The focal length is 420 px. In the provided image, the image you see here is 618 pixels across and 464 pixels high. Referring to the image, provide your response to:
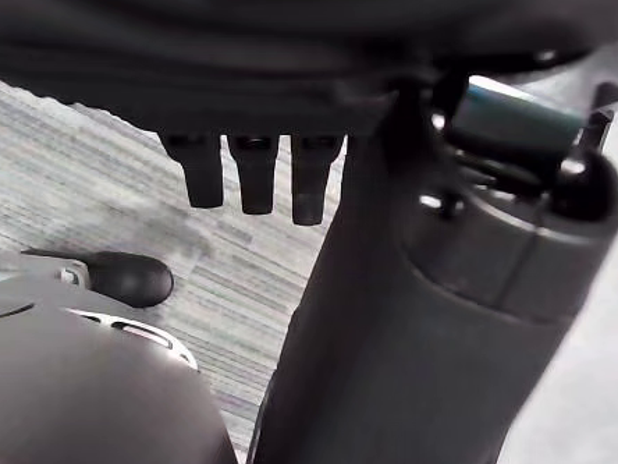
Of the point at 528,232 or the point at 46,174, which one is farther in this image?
the point at 46,174

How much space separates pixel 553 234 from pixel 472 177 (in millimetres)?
12

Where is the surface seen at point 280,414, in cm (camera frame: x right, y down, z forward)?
(-0.6, 3.7, 8.8)

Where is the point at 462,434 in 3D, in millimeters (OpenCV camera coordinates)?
(24, 31, 69)

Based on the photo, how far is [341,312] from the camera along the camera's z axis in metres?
0.071

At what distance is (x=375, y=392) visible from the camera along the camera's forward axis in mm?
68

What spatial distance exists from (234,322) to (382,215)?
2.140 feet

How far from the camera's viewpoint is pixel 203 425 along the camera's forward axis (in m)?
0.126

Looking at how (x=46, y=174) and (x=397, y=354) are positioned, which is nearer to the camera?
(x=397, y=354)

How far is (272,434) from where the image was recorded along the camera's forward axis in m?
0.091

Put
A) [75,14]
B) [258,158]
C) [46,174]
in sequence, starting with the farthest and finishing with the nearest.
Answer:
[46,174] → [258,158] → [75,14]

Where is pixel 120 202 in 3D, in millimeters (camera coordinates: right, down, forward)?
(-281, -44, 625)

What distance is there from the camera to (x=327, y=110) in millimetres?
65

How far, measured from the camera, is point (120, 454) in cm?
9.6

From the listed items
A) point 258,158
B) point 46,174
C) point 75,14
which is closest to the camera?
point 75,14

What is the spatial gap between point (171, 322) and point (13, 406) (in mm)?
586

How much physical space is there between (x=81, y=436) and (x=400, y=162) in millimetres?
92

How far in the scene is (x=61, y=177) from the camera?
60.0cm

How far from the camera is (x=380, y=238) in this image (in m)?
0.063

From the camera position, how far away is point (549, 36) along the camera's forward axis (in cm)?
5.2

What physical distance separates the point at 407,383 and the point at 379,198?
28 millimetres

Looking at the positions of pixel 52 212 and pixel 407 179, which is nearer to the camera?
pixel 407 179
